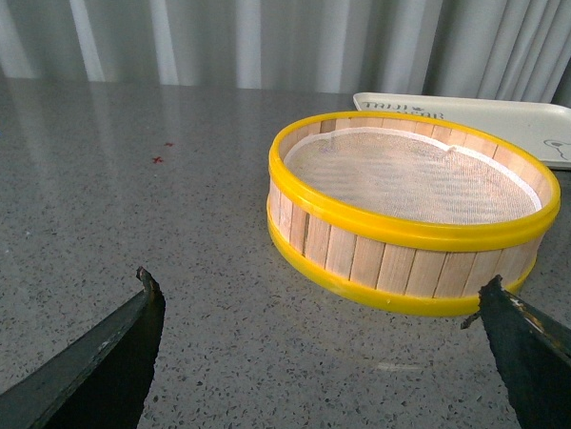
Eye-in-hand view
Depth of pixel 517,2 from the viewer? -> 62.1 cm
Assess if pixel 235,36 is at a larger distance from the camera than pixel 66,230. (yes/no) -> yes
Can you tell me whether pixel 167,0 or pixel 363,364 is closer to the camera? -> pixel 363,364
How far is pixel 226,405 from me, looking through this camera? -> 18.5 cm
Depth of pixel 531,130 from the viewer? -> 60.7 cm
